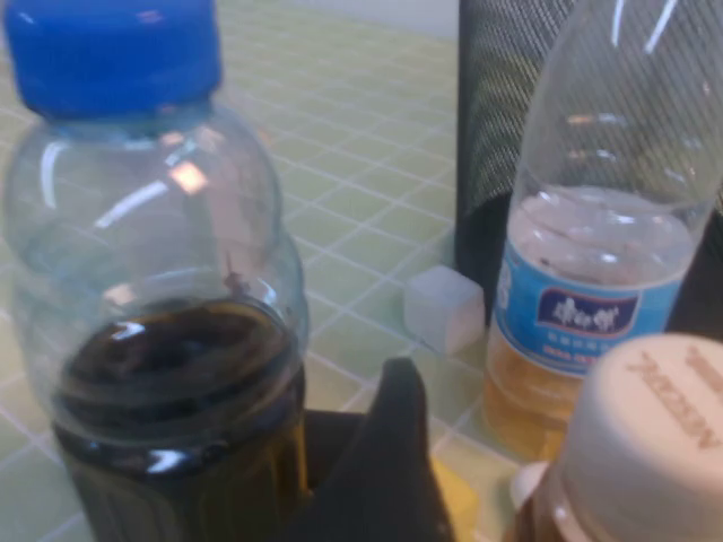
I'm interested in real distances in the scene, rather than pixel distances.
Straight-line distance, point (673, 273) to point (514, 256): 5.7 cm.
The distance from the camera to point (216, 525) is 20.7 cm.
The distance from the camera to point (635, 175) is 23.4 cm.
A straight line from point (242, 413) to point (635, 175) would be 15.2 cm long.
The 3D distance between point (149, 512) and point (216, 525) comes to 2.1 cm.
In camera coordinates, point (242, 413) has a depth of 19.1 cm.
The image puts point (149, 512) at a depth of 19.8 cm.
